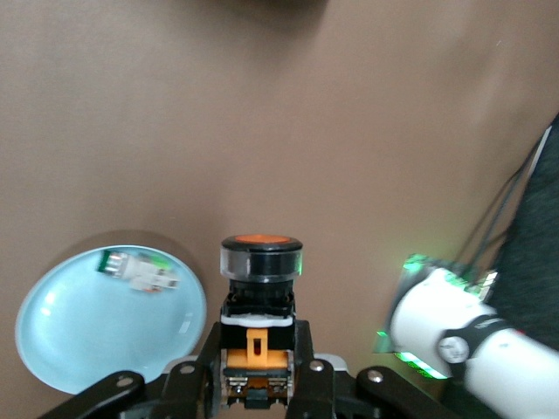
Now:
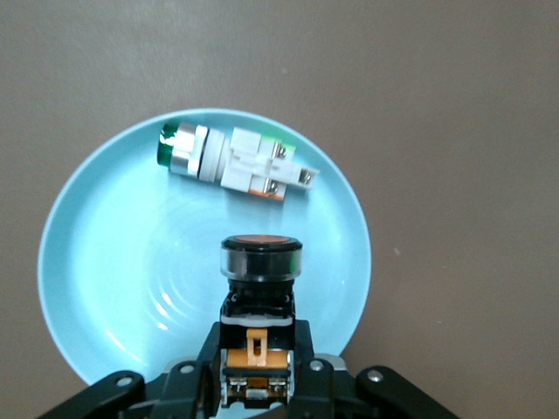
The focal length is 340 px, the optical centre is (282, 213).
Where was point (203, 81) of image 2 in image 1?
[125, 221]
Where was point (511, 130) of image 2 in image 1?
hidden
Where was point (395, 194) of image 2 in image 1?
[224, 280]
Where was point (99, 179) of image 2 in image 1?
[59, 271]
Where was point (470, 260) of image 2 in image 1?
hidden
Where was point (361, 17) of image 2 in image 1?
[219, 193]
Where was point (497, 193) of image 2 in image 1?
hidden
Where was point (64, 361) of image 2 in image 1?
[19, 362]
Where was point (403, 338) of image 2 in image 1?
hidden
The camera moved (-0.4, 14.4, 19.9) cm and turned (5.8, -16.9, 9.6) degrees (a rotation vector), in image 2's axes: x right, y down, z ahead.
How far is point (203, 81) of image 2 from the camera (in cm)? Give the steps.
In image 1: (125, 221)
Lens distortion: small
Corrected for the turn = (125, 221) rotated by (-5.8, 16.9, -9.6) degrees = (240, 270)
Disparity in y = 270 − 81 = 189 px
Pixels from centre = 270 − 213 = 57 px
Depth = (focal length × move down − pixels from centre × move ahead) / disparity = (340 × 14.4 − 57 × 19.9) / 189 = (4896 − 1134.3) / 189 = 3761.7 / 189 = 19.9 cm
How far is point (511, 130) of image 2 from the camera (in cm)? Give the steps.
In image 1: hidden, so can't triangulate
Depth ≈ 24.1 cm
